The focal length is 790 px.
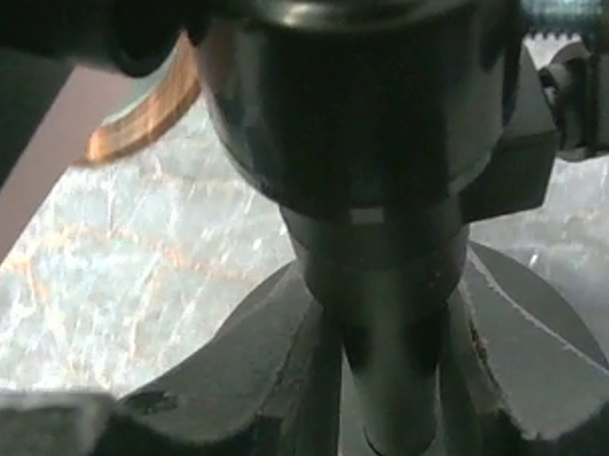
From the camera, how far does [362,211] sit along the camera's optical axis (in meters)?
0.08

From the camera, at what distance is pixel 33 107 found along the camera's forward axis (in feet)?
0.26

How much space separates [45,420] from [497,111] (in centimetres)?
5.0

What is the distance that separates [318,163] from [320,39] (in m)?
0.01

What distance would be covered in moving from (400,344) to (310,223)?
3.3 cm

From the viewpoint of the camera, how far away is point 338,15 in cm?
5.8

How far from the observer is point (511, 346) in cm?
9.2

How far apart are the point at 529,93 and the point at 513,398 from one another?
33 millimetres

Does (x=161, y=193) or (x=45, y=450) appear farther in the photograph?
(x=161, y=193)

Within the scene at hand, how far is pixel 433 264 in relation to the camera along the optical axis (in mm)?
97

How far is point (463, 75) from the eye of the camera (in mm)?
64

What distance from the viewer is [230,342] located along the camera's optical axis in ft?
0.32

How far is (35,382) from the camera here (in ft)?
0.96

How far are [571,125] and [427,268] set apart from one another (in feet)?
0.08

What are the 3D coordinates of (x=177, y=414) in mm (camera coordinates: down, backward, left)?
(16, -73, 11)

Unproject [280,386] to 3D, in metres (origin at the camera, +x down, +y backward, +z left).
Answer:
(0.016, -0.085, 0.002)

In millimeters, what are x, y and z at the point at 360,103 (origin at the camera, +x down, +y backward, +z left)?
(-10, -64, -5)

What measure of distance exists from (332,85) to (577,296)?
17.5 cm

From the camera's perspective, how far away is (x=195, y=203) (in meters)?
0.29
